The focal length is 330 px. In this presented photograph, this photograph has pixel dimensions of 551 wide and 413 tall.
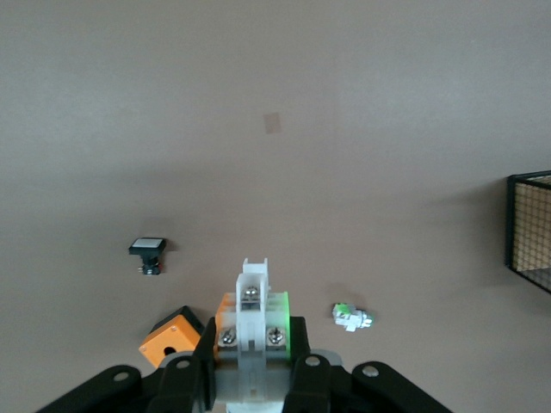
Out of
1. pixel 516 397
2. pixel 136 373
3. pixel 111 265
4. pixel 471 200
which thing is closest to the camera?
pixel 136 373

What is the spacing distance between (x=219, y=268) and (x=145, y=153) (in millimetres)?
223

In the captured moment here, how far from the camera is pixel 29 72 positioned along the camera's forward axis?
0.497 metres

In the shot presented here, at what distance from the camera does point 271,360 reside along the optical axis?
0.441 feet

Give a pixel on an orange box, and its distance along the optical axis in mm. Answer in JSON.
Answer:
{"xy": [170, 341], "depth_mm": 530}

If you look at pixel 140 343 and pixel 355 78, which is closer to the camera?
pixel 355 78

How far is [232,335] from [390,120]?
1.485 ft

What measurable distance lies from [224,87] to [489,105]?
399 millimetres

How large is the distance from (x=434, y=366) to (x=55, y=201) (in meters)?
0.720

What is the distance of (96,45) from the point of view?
0.486 metres

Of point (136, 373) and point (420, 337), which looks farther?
point (420, 337)

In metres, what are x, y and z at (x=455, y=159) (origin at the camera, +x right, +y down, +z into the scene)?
(0.275, -0.079, 0.516)

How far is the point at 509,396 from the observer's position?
616 mm

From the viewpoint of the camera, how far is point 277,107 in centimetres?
50.3

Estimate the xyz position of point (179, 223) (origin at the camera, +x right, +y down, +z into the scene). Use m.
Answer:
(-0.162, 0.022, 0.549)

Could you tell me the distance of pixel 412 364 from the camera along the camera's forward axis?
0.604 m

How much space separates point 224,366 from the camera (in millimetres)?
138

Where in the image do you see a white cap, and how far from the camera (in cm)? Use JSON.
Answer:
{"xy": [148, 243], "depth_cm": 54.0}

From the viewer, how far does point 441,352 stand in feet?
1.958
